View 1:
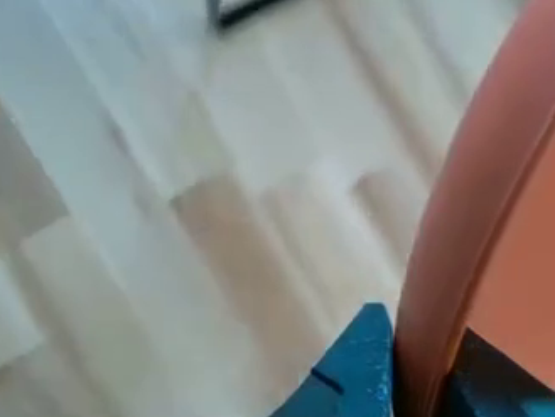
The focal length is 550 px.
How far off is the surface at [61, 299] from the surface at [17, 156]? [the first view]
Around 3.0 inches
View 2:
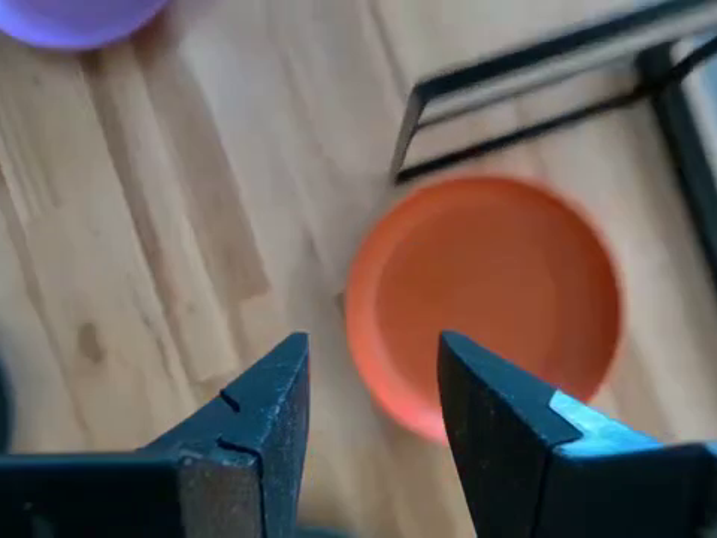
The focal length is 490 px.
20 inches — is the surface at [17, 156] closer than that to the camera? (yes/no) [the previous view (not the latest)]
Yes
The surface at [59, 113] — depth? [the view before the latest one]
Around 11.9 inches
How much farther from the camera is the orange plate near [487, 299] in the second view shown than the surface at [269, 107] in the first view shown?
2.3 inches
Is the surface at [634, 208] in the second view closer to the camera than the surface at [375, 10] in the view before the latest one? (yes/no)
No
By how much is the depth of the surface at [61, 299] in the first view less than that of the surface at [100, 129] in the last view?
3.0 inches
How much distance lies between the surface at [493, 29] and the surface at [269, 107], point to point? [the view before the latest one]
Around 6.0 inches
